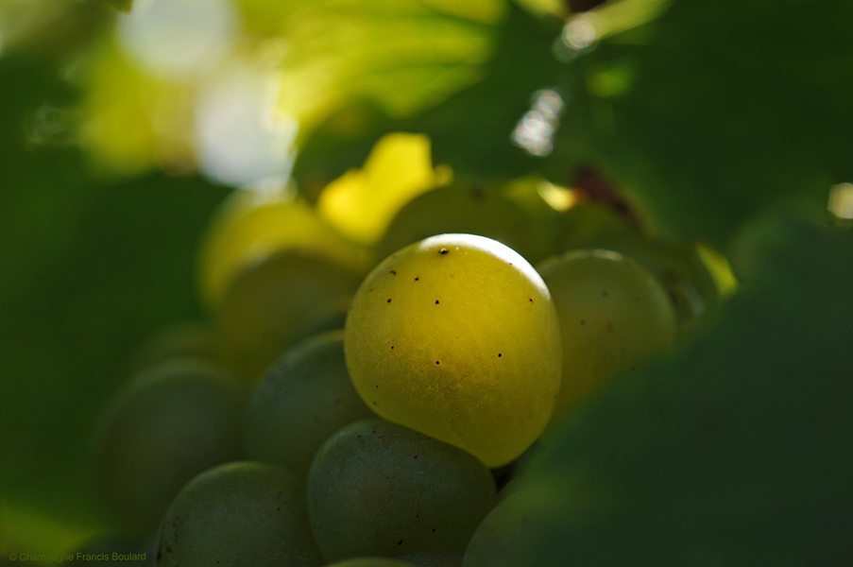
How much is the width of the yellow-green grape @ (457, 344)?
1.4 centimeters
